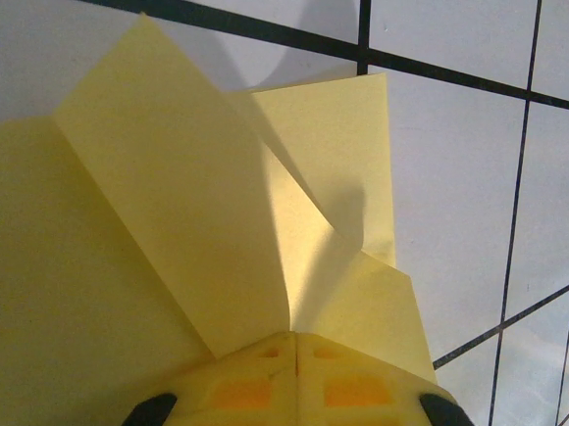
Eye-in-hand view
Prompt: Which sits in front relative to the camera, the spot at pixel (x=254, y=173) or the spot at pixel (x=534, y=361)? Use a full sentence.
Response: Looking at the spot at pixel (x=254, y=173) and the spot at pixel (x=534, y=361), the camera sits closer to the spot at pixel (x=254, y=173).

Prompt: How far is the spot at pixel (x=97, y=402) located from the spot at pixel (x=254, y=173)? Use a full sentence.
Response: The spot at pixel (x=97, y=402) and the spot at pixel (x=254, y=173) are 5.1 centimetres apart.

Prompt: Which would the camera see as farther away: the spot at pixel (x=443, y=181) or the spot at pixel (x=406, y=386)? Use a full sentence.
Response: Of the spot at pixel (x=443, y=181) and the spot at pixel (x=406, y=386), the more distant from the viewpoint is the spot at pixel (x=443, y=181).

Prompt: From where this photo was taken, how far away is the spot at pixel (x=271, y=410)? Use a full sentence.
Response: Looking through the camera, the spot at pixel (x=271, y=410) is about 6.0 centimetres away.

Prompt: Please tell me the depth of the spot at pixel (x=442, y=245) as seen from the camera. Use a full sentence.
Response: The range from the camera to the spot at pixel (x=442, y=245) is 13.1 centimetres.

